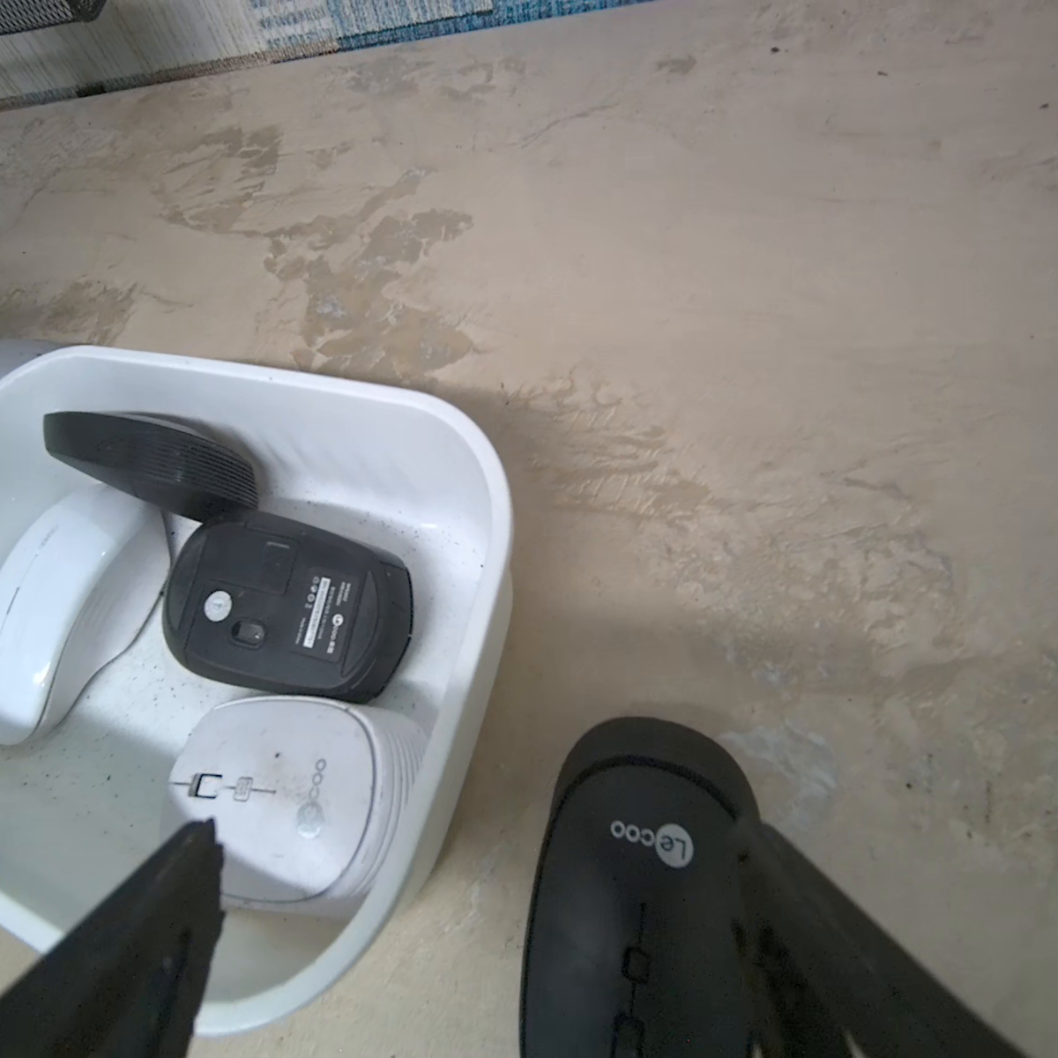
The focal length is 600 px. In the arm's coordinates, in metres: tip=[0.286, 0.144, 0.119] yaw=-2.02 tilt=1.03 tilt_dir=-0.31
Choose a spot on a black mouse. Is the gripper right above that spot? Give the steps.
Black mouse: pixel (636, 879)
Going straight down, the gripper lands at: (544, 887)
Offset right in the picture ~ 0.025 m
Offset up in the picture ~ 0.002 m
Picture right, in the arm's axes = (cos(yaw), sin(yaw)) = (cos(-2.02), sin(-2.02)) = (-0.434, -0.901)
Picture up, in the arm's axes = (-sin(yaw), cos(yaw)) = (0.901, -0.434)
Move = offset right * picture right + offset up * picture up = 0.025 * (-0.434, -0.901) + 0.002 * (0.901, -0.434) = (-0.009, -0.023) m
Target = tip + move = (0.286, 0.144) + (-0.009, -0.023) = (0.277, 0.121) m
Length of the move = sqrt((-0.009)**2 + (-0.023)**2) = 0.025 m
Lined up (within 0.02 m)? 0.025 >= 0.02, so no
